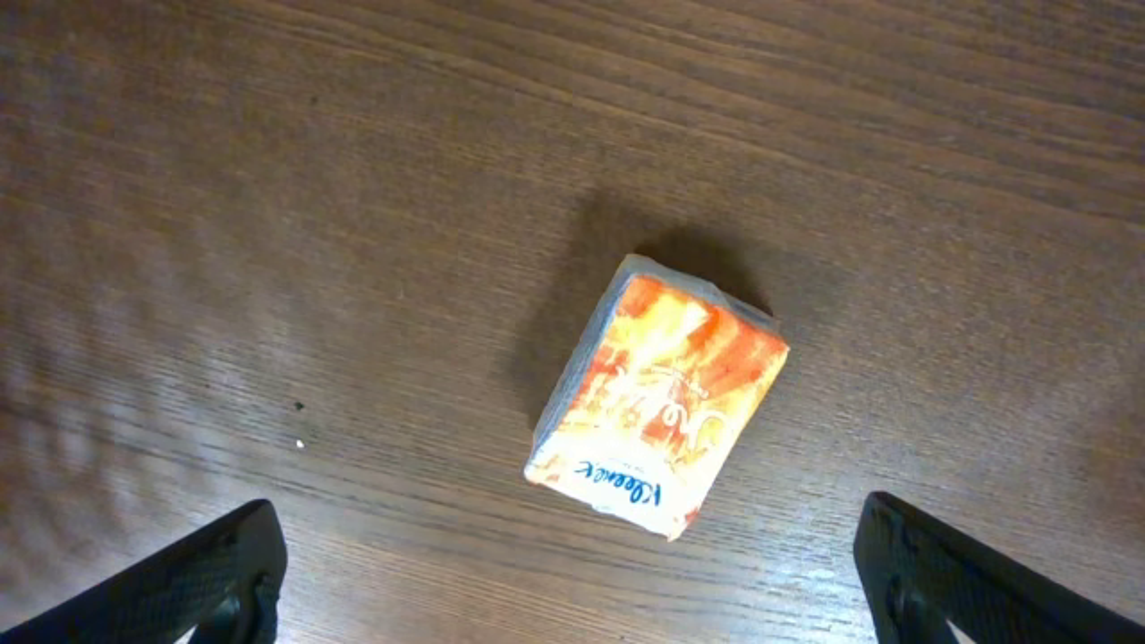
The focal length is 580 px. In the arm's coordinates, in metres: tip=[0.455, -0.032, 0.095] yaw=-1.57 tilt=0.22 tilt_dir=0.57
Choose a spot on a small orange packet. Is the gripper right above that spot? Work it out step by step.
Small orange packet: pixel (673, 367)
Going straight down, the gripper lands at: (602, 369)
Offset right in the picture ~ 0.020 m
Offset up in the picture ~ 0.001 m
Picture right, in the arm's axes = (cos(yaw), sin(yaw)) = (cos(-1.57), sin(-1.57)) = (0.001, -1.000)
Picture up, in the arm's axes = (-sin(yaw), cos(yaw)) = (1.000, 0.001)
Move = offset right * picture right + offset up * picture up = 0.020 * (0.001, -1.000) + 0.001 * (1.000, 0.001) = (0.001, -0.020) m
Goal = tip + move = (0.455, -0.032) + (0.001, -0.020) = (0.456, -0.052) m
Length of the move = sqrt(0.001**2 + (-0.020)**2) = 0.02002 m
Lined up (within 0.02 m)? 0.02002 >= 0.02, so no
